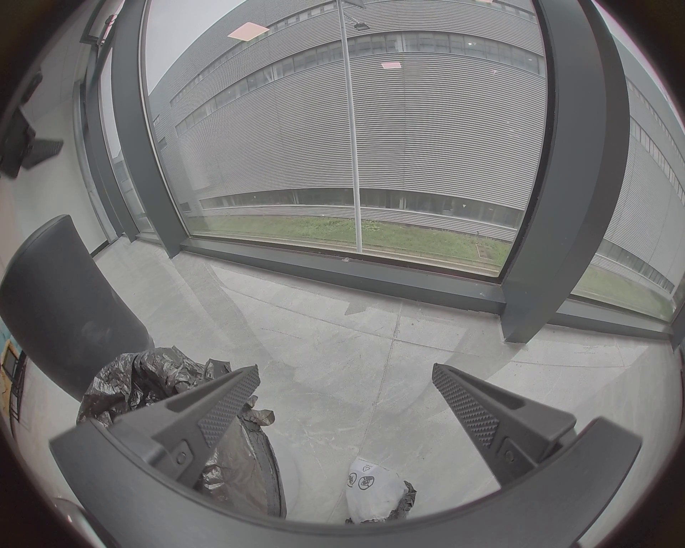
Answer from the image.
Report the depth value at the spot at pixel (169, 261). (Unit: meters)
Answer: 0.786 meters
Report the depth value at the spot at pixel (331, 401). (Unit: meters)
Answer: 0.294 meters
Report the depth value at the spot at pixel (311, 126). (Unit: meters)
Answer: 0.365 meters
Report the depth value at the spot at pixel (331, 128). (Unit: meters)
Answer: 0.355 meters
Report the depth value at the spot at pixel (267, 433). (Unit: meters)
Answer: 0.251 meters
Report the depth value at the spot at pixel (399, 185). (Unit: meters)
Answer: 0.386 meters
